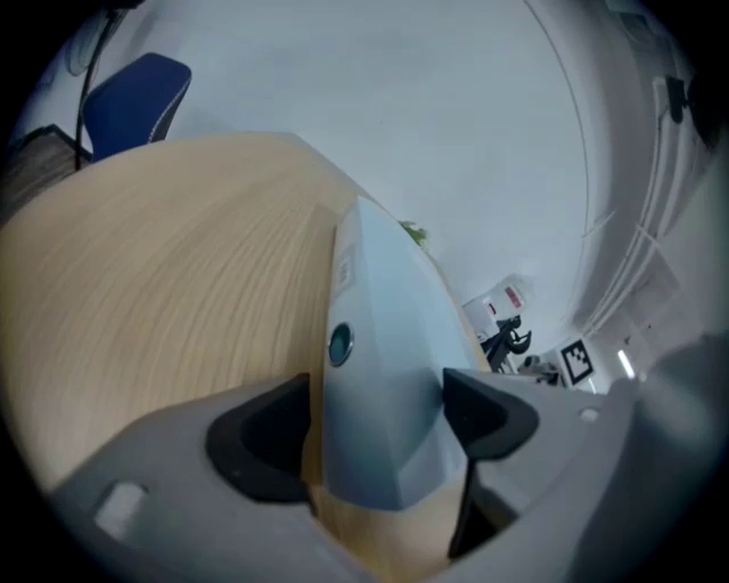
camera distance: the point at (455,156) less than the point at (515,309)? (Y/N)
Y.
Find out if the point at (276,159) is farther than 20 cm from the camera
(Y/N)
Y.
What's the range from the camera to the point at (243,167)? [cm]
19.1 cm.
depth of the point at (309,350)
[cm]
13.5 cm.
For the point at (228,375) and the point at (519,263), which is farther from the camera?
The point at (519,263).
